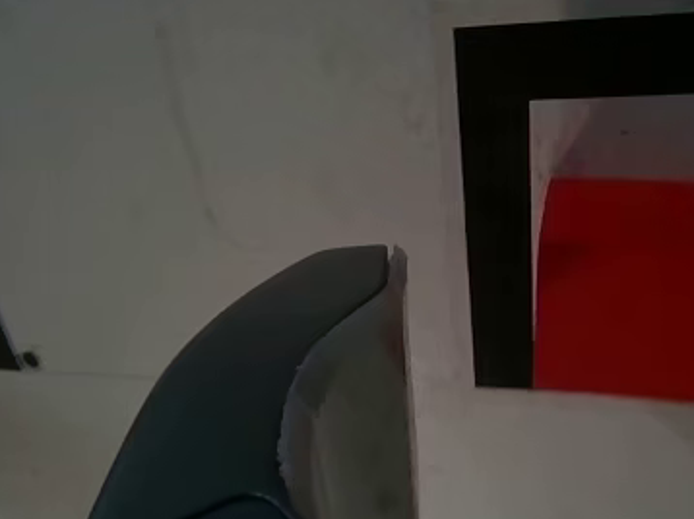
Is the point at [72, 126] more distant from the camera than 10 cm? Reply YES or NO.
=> YES
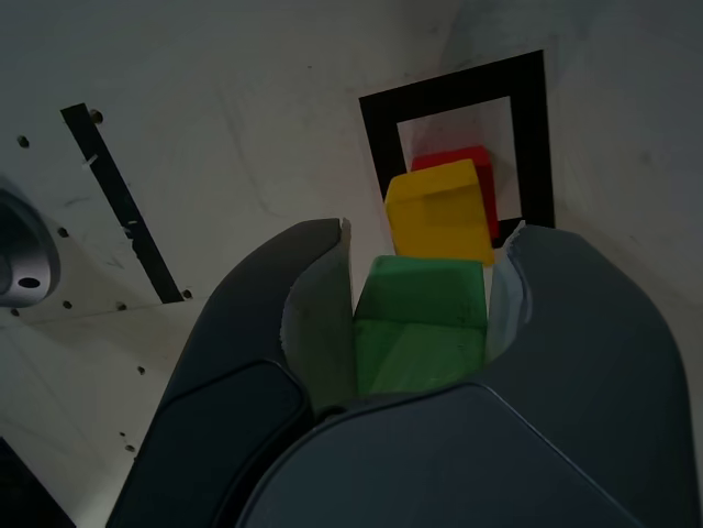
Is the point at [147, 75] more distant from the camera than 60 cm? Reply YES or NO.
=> NO
